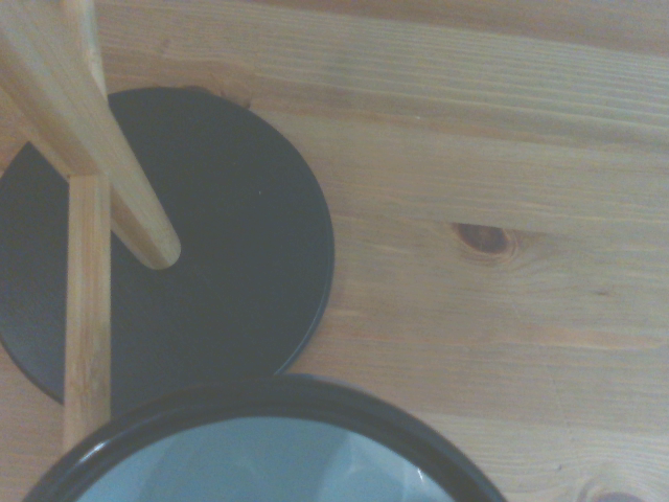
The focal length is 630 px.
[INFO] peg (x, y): column 100, row 146
